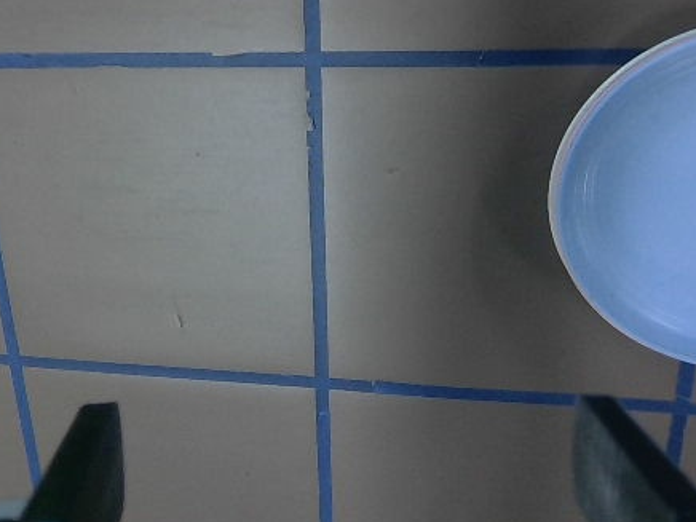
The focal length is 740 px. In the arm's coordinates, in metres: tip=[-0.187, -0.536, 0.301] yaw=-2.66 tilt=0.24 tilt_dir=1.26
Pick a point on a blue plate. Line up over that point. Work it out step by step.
Blue plate: pixel (669, 200)
Where the gripper would land: (394, 103)
Error right in the picture ~ 0.163 m
Error up in the picture ~ -0.056 m
Picture right, in the arm's axes = (cos(yaw), sin(yaw)) = (cos(-2.66), sin(-2.66)) = (-0.886, -0.463)
Picture up, in the arm's axes = (-sin(yaw), cos(yaw)) = (0.463, -0.886)
Move = error right * picture right + error up * picture up = 0.163 * (-0.886, -0.463) + (-0.056) * (0.463, -0.886) = (-0.170, -0.026) m
Target = tip + move = (-0.187, -0.536) + (-0.170, -0.026) = (-0.357, -0.562) m
Distance to move = sqrt((-0.170)**2 + (-0.026)**2) = 0.172 m
Lined up already (within 0.02 m)? 0.172 >= 0.02, so no
